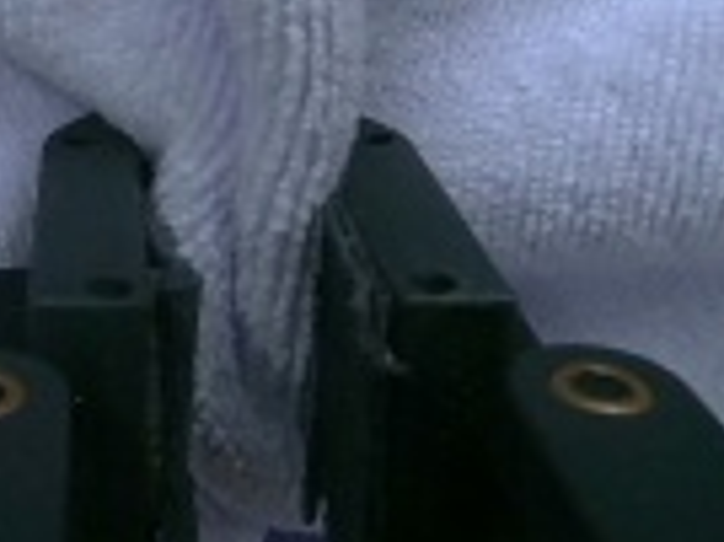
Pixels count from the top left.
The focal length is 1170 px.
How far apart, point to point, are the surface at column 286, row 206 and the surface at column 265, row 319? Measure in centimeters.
0.9

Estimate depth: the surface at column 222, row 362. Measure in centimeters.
9.3

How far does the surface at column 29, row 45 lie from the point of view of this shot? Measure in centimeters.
9.2

